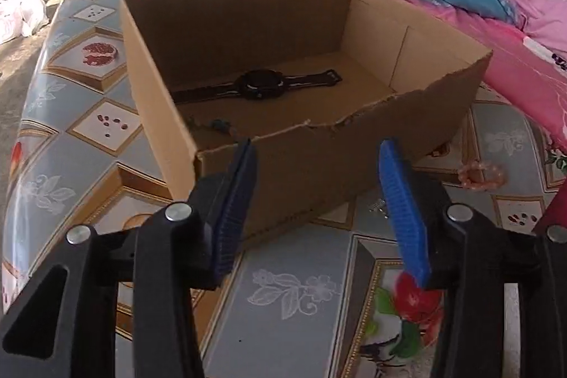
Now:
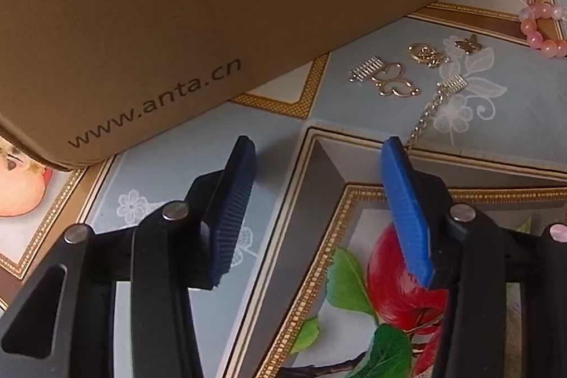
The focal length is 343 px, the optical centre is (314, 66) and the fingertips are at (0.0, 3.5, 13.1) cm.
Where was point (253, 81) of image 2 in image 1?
[321, 211]
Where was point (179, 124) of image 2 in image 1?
[282, 234]
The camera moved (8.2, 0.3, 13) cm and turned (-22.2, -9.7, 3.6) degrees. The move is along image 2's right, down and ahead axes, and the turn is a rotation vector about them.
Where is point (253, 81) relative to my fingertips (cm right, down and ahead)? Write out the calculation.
Match in image 1: (321, 211)
Lens distortion: small
Without the rotation = (321, 211) rotated by (22.2, 9.7, -3.6) degrees = (382, 69)
Parallax in x = 382 - 253 = 129 px
Pixels from centre = 382 - 314 = 68 px
Depth = (focal length * move right - pixels from centre * move ahead) / parallax = (343 * 8.2 - 68 * 13) / 129 = (2812.6 - 884) / 129 = 1928.6 / 129 = 15.0 cm
Right of the camera = (x - centre x) * depth / focal length = (253 - 314) * 15.0 / 343 = -2.7 cm
Down from the camera = (y - centre y) * depth / focal length = (81 - 66) * 15.0 / 343 = 0.7 cm
From the fingertips = (right, down, depth) - fingertips = (-2.7, 0.7, 15.0) - (0.0, 3.5, 13.1) = (-2.7, -2.8, 1.9) cm
Between the fingers? no
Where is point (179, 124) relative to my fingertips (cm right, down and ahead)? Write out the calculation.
Match in image 1: (282, 234)
Lens distortion: large, but it has little effect on this depth
Without the rotation = (282, 234) rotated by (22.2, 9.7, -3.6) degrees = (347, 89)
Parallax in x = 347 - 179 = 168 px
Pixels from centre = 347 - 314 = 33 px
Depth = (focal length * move right - pixels from centre * move ahead) / parallax = (343 * 8.2 - 33 * 13) / 168 = (2812.6 - 429) / 168 = 2383.6 / 168 = 14.2 cm
Right of the camera ~ -5.9 cm
Down from the camera ~ 2.6 cm
From the fingertips = (right, down, depth) - fingertips = (-5.9, 2.6, 14.2) - (0.0, 3.5, 13.1) = (-5.9, -0.9, 1.1) cm
Between the fingers? no
